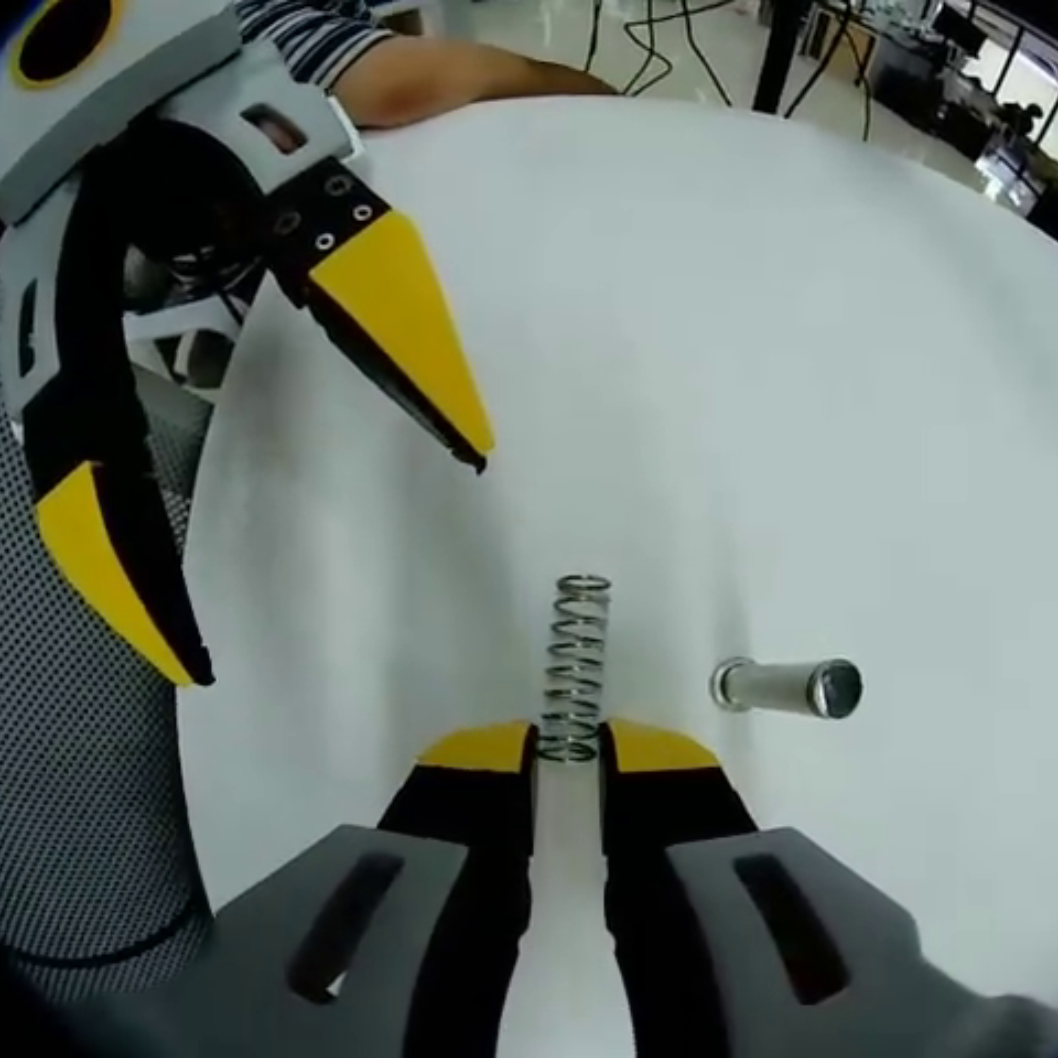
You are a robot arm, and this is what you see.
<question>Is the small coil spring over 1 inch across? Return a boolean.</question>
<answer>False</answer>
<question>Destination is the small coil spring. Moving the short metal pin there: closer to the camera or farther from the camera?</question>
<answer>Farther.</answer>
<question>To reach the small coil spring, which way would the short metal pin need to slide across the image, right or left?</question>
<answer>Left.</answer>
